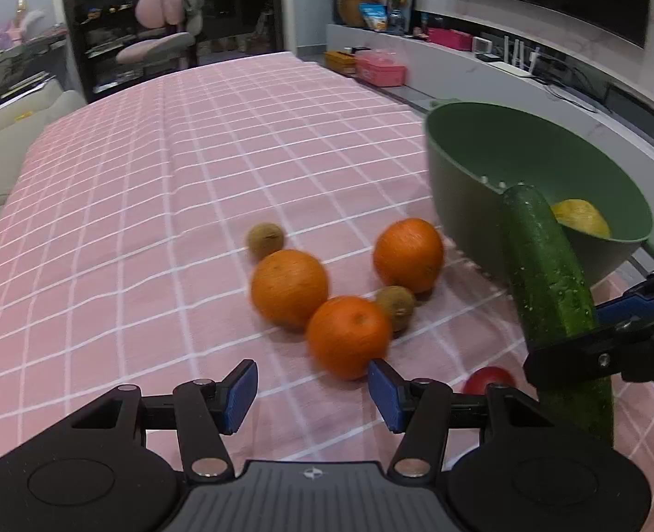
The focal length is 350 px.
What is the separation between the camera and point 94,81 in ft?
6.681

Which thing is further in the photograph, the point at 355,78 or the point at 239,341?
the point at 355,78

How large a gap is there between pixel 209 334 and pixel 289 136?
288 mm

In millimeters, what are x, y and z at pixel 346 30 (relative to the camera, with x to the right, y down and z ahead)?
(171, -1852, 2272)

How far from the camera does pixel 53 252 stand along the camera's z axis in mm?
272

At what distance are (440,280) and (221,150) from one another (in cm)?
29.6

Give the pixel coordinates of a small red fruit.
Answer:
[488,379]

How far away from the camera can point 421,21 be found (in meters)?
1.995

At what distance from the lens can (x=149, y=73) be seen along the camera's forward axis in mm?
2104

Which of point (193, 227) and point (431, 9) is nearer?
point (193, 227)

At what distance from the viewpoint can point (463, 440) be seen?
161 mm

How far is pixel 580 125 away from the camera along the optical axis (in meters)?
1.110

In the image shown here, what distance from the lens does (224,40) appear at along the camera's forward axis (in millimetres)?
3407

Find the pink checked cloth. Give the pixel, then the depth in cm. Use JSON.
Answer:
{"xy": [217, 160], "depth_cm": 37.4}

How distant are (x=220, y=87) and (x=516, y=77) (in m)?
1.425

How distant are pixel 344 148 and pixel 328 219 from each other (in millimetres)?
138

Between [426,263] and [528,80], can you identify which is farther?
[528,80]

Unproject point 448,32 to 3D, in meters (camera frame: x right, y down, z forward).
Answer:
(0.750, -1.437, 1.686)

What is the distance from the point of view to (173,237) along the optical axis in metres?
0.277
